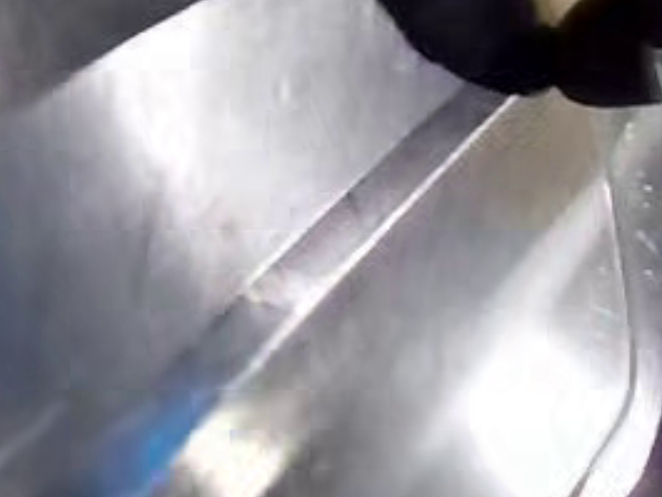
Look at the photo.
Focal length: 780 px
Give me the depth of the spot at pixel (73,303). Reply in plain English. Looks like 2.3 in.
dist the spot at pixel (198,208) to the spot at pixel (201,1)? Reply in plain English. 0.7 in or so.
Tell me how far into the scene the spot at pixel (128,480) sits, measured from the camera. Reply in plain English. The spot at pixel (128,480) sits about 2.6 in away.
